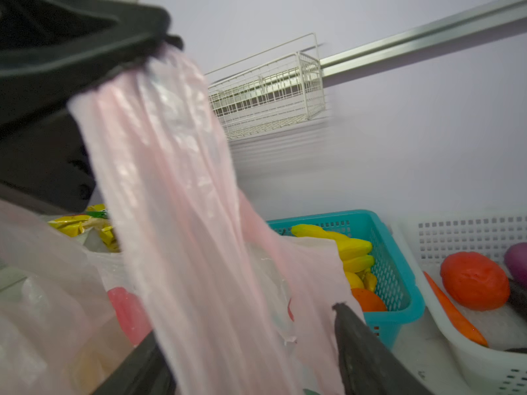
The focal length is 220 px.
Q1. To slide the yellow toy fruit at (353, 247) toward the centre of the photo, which side of it should you push on, left or right?
(A) left
(B) right
A1. B

Q2. In pixel coordinates, is x of the orange toy fruit at (474, 278) minus x of the yellow toy fruit at (353, 247) positive or negative?
(A) positive
(B) negative
A2. A

